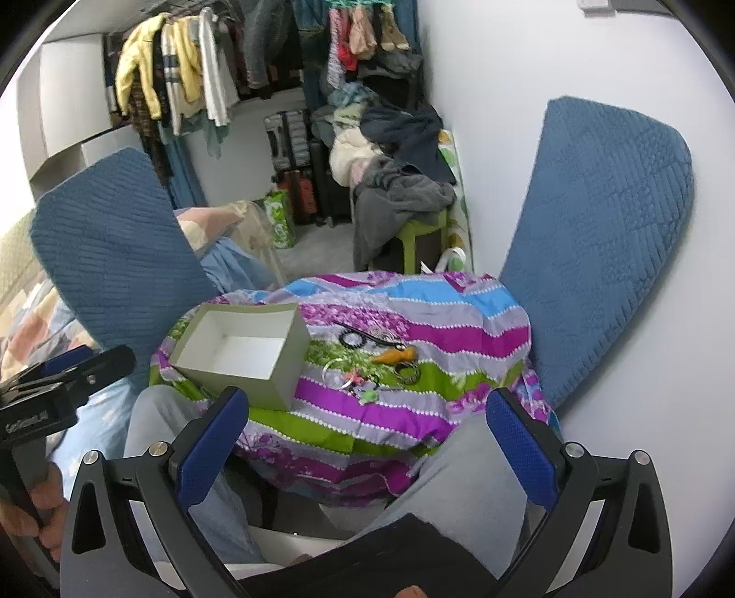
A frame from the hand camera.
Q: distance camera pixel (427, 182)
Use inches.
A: 36.9 inches
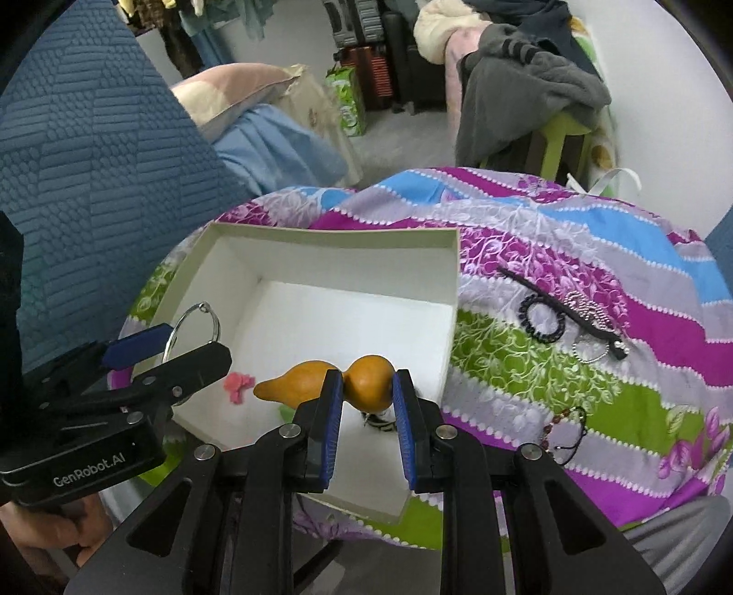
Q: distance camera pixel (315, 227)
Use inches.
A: 13.2 inches
